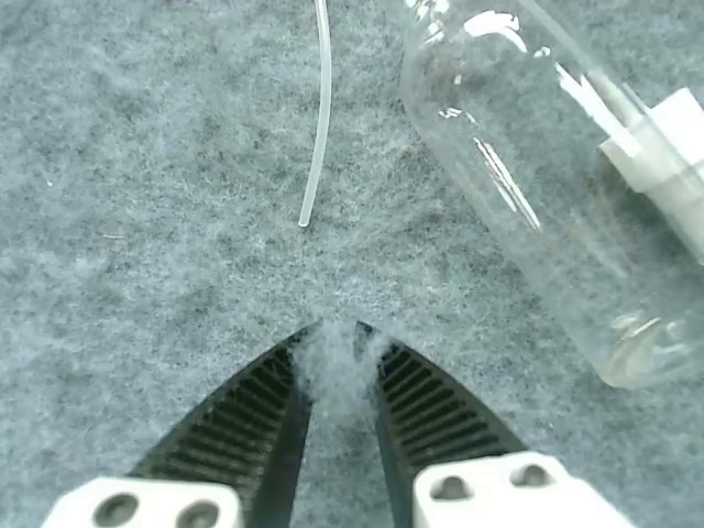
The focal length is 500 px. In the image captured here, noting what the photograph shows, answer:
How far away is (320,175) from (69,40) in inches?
3.53

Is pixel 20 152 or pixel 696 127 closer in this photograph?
pixel 696 127

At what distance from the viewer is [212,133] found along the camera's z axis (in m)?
0.15

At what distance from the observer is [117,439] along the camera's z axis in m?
0.14

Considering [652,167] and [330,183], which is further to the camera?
[330,183]

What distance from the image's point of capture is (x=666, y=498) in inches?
5.09

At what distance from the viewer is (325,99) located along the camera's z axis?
0.14 m

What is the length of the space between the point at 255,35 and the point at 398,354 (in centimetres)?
10.3

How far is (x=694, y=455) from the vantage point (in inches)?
5.11

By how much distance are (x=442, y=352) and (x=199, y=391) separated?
0.226 ft

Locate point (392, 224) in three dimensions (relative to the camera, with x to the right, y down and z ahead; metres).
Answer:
(0.011, -0.011, 0.141)

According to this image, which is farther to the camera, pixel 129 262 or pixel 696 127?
pixel 129 262

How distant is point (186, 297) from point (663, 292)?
5.17 inches

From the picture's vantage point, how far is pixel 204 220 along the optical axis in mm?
145

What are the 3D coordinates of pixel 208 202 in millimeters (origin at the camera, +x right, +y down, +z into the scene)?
(-42, -18, 145)

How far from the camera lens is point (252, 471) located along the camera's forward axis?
0.274ft

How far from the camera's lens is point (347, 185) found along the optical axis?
14.3 cm

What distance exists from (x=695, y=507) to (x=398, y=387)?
0.296 feet

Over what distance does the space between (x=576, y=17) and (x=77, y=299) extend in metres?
0.17

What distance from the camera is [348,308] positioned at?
0.457 feet

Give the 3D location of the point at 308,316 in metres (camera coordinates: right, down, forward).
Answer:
(-0.012, 0.015, 0.140)
